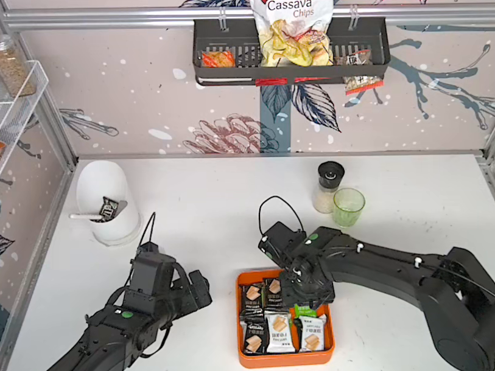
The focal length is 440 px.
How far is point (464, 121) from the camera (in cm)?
122.5
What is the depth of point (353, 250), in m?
0.644
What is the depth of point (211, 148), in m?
1.260
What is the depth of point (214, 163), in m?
1.264
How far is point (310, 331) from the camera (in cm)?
87.2
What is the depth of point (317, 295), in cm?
80.1
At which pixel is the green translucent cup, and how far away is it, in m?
(348, 204), 1.073 m
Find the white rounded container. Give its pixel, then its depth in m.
(103, 195), 1.059 m
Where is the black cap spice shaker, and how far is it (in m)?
(331, 174), 1.031 m
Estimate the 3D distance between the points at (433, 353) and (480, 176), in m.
0.777
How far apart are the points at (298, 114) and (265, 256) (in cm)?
52.3
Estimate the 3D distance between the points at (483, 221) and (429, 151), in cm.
26.8
